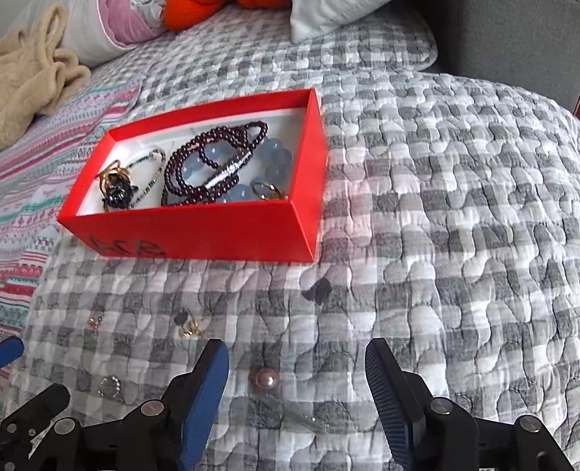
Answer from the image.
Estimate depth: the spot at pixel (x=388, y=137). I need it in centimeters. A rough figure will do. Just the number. 22
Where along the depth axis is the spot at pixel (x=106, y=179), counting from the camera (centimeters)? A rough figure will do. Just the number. 19
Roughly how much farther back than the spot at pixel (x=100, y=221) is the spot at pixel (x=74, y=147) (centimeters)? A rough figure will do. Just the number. 29
